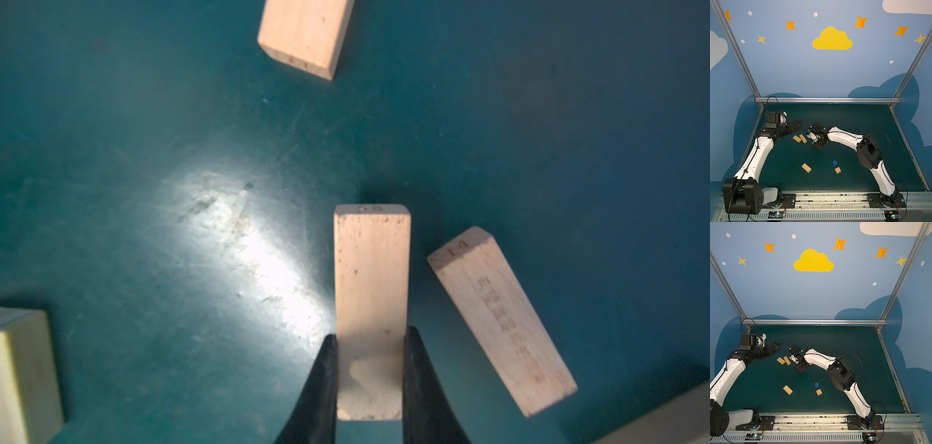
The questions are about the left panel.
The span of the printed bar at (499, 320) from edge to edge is 24 mm.
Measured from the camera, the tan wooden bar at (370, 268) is 78 mm away.
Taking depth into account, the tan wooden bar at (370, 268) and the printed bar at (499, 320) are 58 mm apart.
